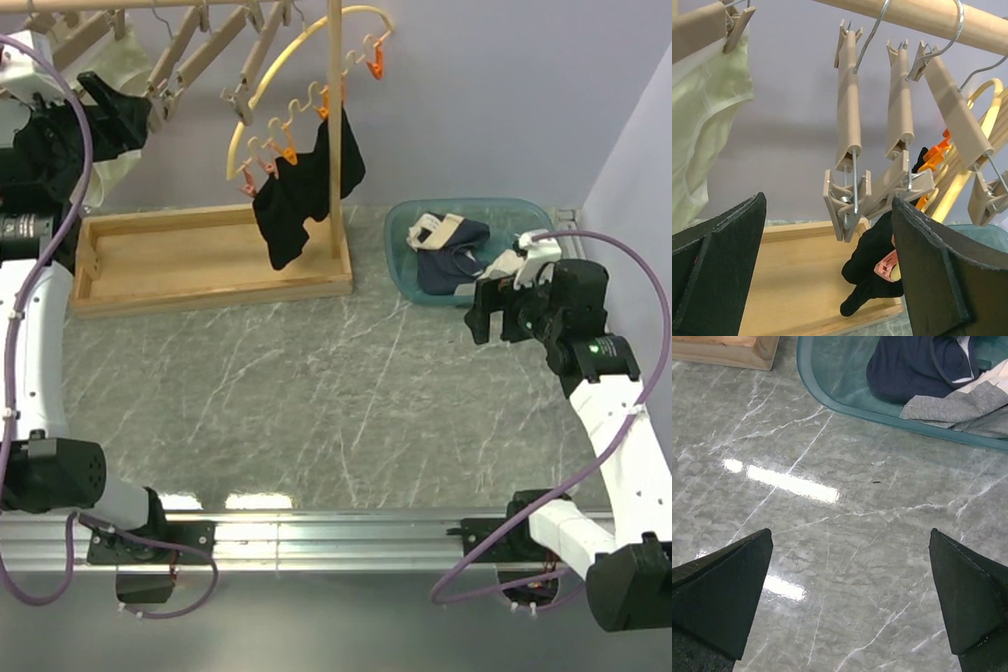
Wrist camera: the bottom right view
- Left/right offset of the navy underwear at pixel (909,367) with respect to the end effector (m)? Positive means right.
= 0.070
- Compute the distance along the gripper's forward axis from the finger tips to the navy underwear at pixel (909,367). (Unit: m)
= 0.288
